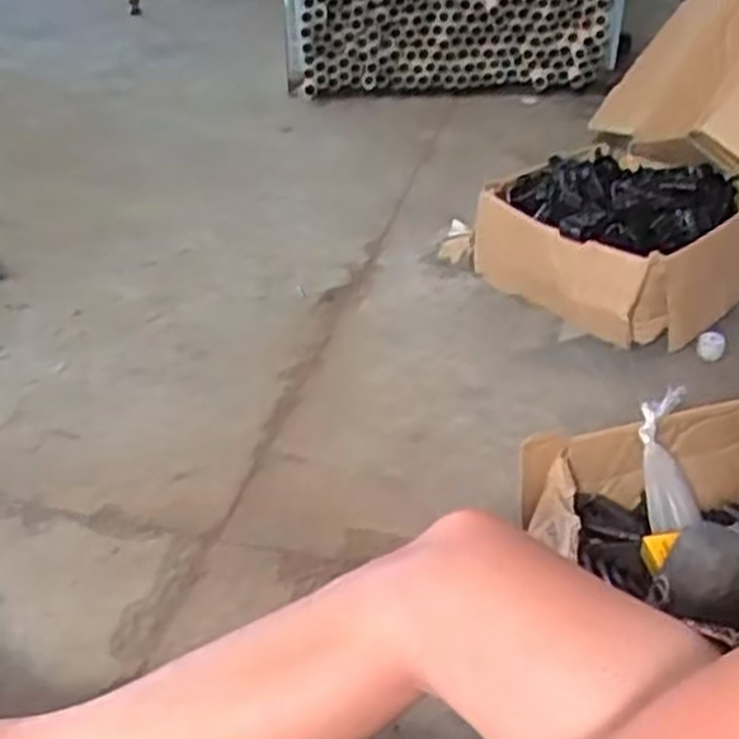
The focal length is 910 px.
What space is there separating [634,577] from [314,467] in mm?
395

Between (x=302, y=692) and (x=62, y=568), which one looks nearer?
(x=302, y=692)

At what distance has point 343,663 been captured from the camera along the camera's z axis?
1.897 ft

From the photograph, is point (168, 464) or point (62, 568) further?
point (168, 464)

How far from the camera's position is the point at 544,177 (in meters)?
1.384

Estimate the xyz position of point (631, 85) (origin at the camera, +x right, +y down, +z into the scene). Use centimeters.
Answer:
(48.5, -52.1, 174.0)

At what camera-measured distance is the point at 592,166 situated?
1.365 meters

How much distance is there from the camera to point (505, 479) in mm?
993

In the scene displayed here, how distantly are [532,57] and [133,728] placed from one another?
184.7 cm

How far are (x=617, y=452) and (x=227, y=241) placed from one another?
800mm

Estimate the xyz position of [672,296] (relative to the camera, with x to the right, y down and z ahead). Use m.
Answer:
(0.399, -0.094, 1.213)

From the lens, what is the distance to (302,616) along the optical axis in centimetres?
60.3

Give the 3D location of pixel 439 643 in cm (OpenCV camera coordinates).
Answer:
(4.4, 17.2, 55.5)

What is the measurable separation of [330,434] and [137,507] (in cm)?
24.6

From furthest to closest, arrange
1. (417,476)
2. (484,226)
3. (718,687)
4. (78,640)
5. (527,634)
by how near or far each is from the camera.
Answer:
1. (484,226)
2. (417,476)
3. (78,640)
4. (527,634)
5. (718,687)

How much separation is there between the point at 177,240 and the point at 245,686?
3.372 ft

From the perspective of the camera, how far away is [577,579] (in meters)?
0.552

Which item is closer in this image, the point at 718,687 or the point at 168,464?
the point at 718,687

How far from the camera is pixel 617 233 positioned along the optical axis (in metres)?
1.221

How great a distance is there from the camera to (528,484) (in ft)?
2.807

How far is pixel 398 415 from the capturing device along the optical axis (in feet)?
3.679

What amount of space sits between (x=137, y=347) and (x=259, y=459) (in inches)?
12.56

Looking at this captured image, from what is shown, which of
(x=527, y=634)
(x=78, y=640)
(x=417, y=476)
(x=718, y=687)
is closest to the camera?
(x=718, y=687)
